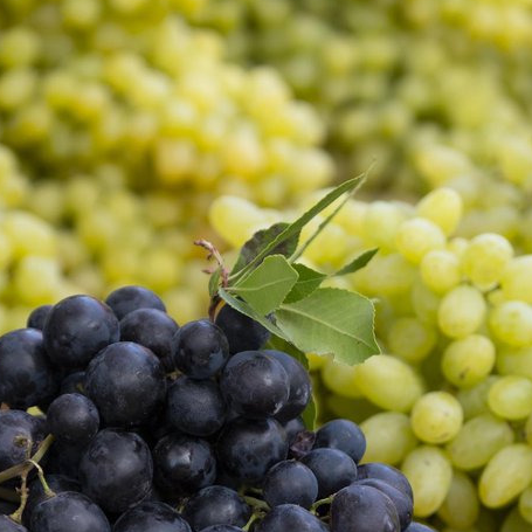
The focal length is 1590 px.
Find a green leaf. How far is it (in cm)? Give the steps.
Pixel: (331, 324)
Edges: (276, 311), (373, 334)
Span in the image = sqrt((373 - 276)**2 + (334 - 311)**2) = 100 px
Physical span ~ 2.8 cm
Distance = focal length * physical span / span in the image = 1590 * 2.8 / 100 = 44.5 cm
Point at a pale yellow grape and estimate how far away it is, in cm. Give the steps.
Pixel: (388, 382)
Edges: (356, 366), (419, 396)
Span in the image = sqrt((419 - 356)**2 + (396 - 366)**2) = 70 px
Physical span ~ 2.3 cm
Distance = focal length * physical span / span in the image = 1590 * 2.3 / 70 = 52.2 cm
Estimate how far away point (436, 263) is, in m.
0.52
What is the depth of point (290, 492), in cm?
41.2
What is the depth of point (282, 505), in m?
0.41
